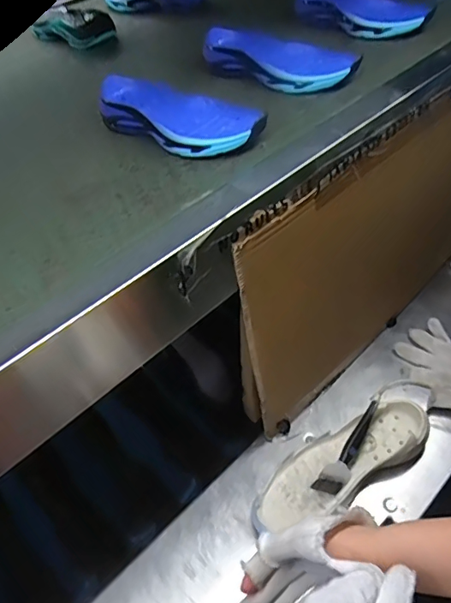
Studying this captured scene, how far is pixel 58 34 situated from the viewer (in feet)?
2.641

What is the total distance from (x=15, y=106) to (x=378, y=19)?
1.702 ft

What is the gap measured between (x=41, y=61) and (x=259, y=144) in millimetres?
460

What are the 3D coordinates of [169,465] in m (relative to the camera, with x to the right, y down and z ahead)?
(-0.089, 0.263, 0.774)

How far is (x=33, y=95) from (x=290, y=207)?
42.5cm

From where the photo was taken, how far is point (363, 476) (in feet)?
2.160

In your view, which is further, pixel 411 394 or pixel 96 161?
pixel 411 394

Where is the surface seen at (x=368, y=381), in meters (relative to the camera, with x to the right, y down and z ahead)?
(0.234, 0.131, 0.784)

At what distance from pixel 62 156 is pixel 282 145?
0.249 metres

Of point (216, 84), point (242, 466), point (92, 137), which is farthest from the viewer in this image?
point (242, 466)

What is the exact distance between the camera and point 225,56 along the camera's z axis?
635 mm

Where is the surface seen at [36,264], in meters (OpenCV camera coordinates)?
(-0.163, -0.032, 0.418)

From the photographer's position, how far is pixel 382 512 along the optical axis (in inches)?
25.37

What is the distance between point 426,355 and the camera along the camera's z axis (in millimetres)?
796

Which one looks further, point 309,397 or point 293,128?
point 309,397

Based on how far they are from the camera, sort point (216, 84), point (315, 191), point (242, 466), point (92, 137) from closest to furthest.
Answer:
point (315, 191), point (92, 137), point (216, 84), point (242, 466)

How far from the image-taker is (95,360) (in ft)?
2.040

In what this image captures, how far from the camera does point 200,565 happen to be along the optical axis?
62.0cm

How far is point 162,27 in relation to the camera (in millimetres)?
821

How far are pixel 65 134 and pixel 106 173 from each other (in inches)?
4.78

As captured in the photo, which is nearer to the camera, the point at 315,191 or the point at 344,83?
the point at 315,191

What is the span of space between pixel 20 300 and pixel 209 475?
0.518m

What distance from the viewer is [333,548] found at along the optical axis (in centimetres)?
41.4
